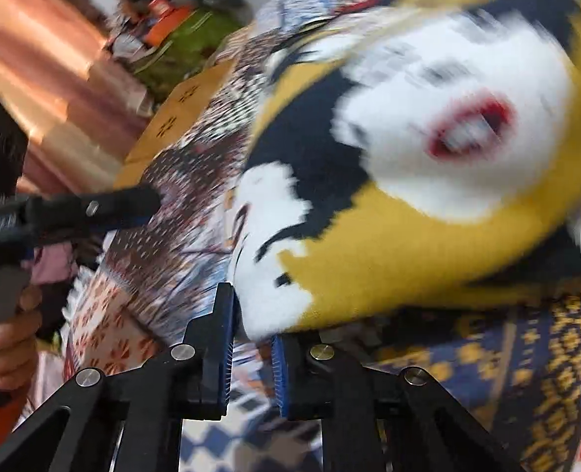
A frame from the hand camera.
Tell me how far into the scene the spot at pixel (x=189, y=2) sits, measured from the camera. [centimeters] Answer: Close to 118.1 cm.
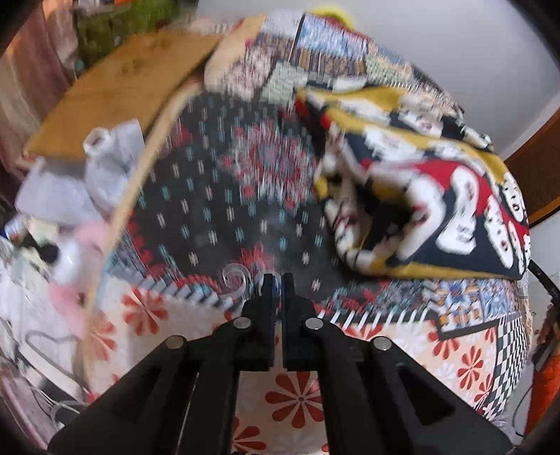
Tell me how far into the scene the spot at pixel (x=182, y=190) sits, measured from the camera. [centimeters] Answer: Close to 16.6 cm.
